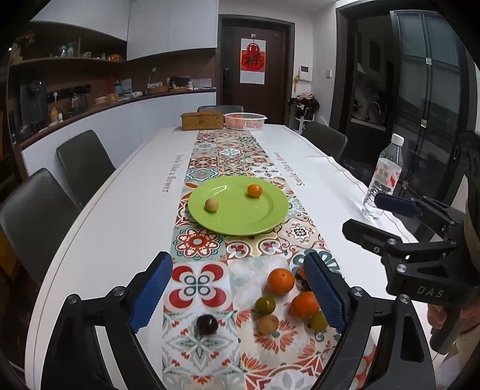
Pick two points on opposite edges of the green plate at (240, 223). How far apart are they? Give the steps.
Physical span ~ 21.2 cm
Opposite edges: (187, 206), (289, 206)
Span in pixels = 289 - 187 = 102 px
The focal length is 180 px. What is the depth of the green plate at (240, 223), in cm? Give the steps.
Distance from the camera = focal length * physical span / span in pixels = 180 * 21.2 / 102 = 37.4 cm
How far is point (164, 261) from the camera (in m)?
0.10
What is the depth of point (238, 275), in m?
0.27
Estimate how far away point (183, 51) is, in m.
1.36
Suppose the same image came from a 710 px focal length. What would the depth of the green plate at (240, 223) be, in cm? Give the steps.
Distance from the camera = focal length * physical span / span in pixels = 710 * 21.2 / 102 = 147.6 cm
